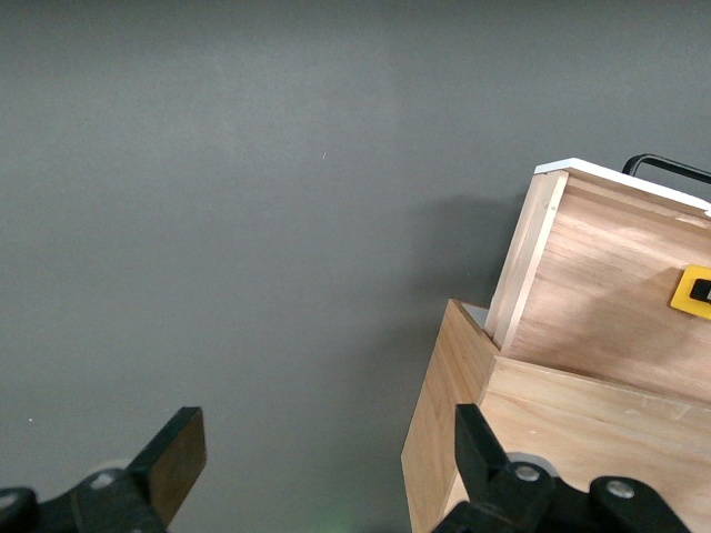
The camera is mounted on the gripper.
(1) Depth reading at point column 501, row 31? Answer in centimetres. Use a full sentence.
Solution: Measured from the camera, point column 501, row 31 is 52 cm away.
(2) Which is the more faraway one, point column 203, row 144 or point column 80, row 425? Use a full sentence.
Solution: Comparing how far point column 203, row 144 and point column 80, row 425 are from the camera, the farther is point column 80, row 425.
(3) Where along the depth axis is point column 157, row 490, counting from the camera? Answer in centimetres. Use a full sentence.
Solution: Measured from the camera, point column 157, row 490 is 12 cm away.
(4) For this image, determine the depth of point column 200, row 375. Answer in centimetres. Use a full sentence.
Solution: Point column 200, row 375 is at a depth of 62 cm.
